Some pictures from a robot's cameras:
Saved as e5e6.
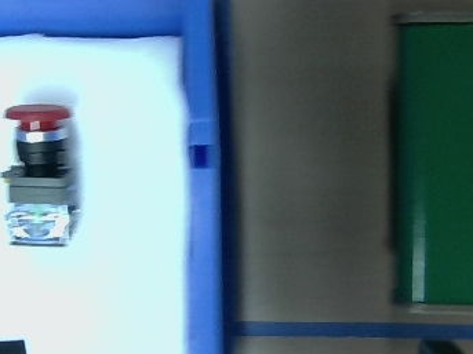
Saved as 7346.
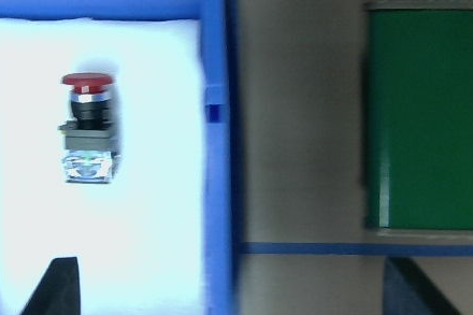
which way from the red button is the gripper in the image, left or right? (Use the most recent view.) Right
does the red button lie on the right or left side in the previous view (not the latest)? Left
